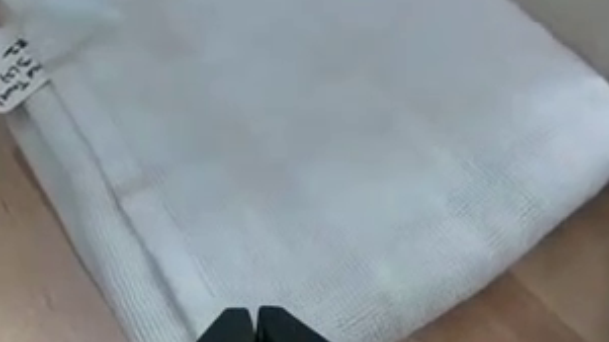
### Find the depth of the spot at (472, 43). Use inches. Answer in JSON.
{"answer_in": 10.7}

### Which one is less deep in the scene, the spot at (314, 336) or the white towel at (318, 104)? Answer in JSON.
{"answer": "spot at (314, 336)"}

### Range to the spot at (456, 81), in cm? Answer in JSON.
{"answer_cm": 26.5}

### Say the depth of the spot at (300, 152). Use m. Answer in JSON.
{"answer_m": 0.258}

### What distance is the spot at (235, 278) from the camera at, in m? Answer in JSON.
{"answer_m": 0.229}

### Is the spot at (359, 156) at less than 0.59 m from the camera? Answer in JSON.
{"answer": true}

